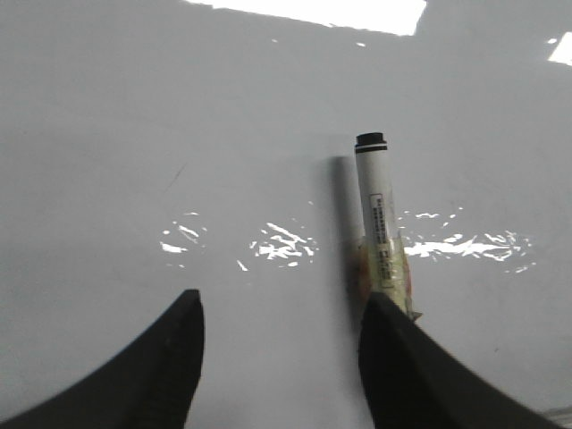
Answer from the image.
Given the spot at (144, 176) and the spot at (526, 90), return the one closer to the camera. Use a full sentence.
The nearer to the camera, of the spot at (144, 176) and the spot at (526, 90), is the spot at (144, 176).
How far into the scene is the marker @ (380, 219), counting from the camera? Use a full sentence.
Looking through the camera, the marker @ (380, 219) is about 8 inches away.
Please determine how far apart the spot at (526, 90) and the marker @ (380, 219) are. Use a full sentence.
Going straight from the spot at (526, 90) to the marker @ (380, 219) covers 6 inches.
